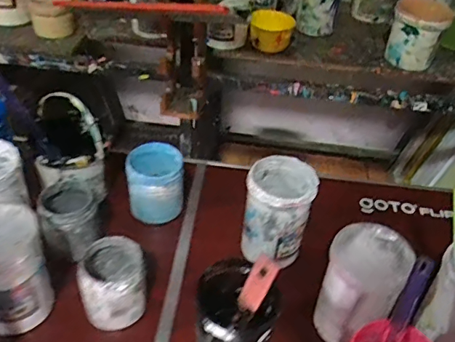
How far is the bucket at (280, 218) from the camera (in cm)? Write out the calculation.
Endpoints: (274, 154), (253, 262)
Physical span ≈ 16.4 cm
Apparent span = √((274 - 253)² + (262 - 154)²) = 110 px
Focal length ≈ 470 px
Depth = focal length × physical span / apparent span = 470 × 16.4 / 110 = 70.1 cm
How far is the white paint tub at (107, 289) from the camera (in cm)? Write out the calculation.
Endpoints: (111, 235), (111, 331)
Physical span ≈ 12.7 cm
Apparent span = 331 - 235 = 96 px
Depth = focal length × physical span / apparent span = 470 × 12.7 / 96 = 62.2 cm
